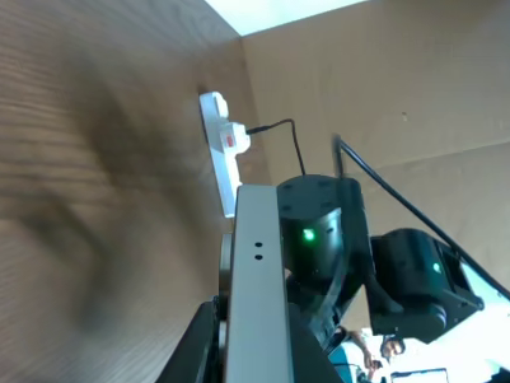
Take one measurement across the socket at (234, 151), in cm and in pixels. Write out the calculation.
Physical size ~ 6.3 cm
Edge pixels: (211, 157), (248, 148)
Size in pixels = sqrt((248 - 211)**2 + (157 - 148)**2) = 38 px
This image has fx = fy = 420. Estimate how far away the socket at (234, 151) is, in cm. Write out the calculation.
Depth = focal length * physical size / size in pixels = 420 * 6.3 / 38 = 69.6 cm
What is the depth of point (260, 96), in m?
1.100
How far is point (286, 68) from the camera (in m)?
1.077
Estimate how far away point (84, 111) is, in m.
0.369
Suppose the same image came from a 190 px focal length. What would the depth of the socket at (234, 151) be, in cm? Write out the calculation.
Depth = focal length * physical size / size in pixels = 190 * 6.3 / 38 = 31.5 cm
